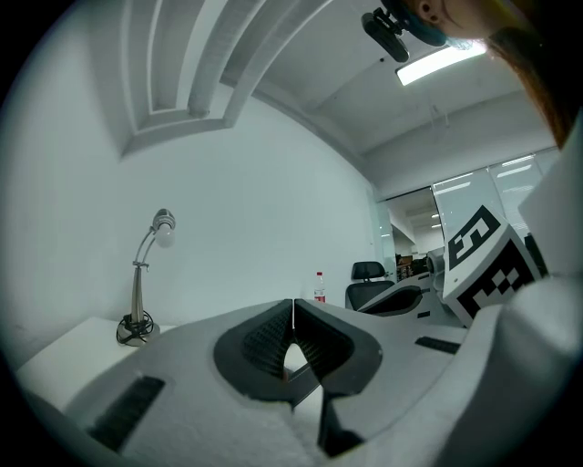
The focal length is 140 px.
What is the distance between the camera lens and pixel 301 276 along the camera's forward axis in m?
0.852

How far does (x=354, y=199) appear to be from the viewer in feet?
5.144

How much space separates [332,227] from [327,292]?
0.534 metres

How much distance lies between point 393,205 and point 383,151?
6.370 ft

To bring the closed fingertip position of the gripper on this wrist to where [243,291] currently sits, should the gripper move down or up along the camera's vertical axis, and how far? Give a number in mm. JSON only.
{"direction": "down", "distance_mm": 234}

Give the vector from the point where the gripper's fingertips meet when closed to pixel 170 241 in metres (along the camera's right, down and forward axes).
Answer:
(-0.294, -0.033, 0.150)

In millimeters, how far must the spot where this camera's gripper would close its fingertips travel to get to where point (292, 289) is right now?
742

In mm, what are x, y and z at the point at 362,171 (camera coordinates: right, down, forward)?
(1316, -1157, 2348)

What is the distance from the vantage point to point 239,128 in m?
0.765

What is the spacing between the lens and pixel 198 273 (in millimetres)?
514

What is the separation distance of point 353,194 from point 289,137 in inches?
39.45

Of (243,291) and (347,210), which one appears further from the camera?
(347,210)

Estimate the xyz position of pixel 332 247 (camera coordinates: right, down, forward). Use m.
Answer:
(0.328, 0.126, 1.105)

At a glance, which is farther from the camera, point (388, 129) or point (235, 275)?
point (388, 129)

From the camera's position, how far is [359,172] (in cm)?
190.5

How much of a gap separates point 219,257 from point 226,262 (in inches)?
1.44

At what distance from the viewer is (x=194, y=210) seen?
54.9 centimetres

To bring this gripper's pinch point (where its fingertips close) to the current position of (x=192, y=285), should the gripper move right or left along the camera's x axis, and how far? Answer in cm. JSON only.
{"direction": "left", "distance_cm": 43.6}

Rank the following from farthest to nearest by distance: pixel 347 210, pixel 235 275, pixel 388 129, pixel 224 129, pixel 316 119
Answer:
pixel 388 129 → pixel 316 119 → pixel 347 210 → pixel 224 129 → pixel 235 275

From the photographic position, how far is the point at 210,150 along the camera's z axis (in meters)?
0.632

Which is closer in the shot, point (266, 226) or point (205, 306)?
point (205, 306)

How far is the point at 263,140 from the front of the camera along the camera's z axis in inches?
34.45

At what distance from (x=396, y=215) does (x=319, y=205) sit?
4021 millimetres

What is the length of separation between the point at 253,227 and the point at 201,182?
35.1 cm

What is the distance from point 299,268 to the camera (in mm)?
851

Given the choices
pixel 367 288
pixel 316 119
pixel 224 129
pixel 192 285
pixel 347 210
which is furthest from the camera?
pixel 316 119

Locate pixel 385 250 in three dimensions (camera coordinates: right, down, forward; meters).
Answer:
(1.415, 0.275, 1.865)
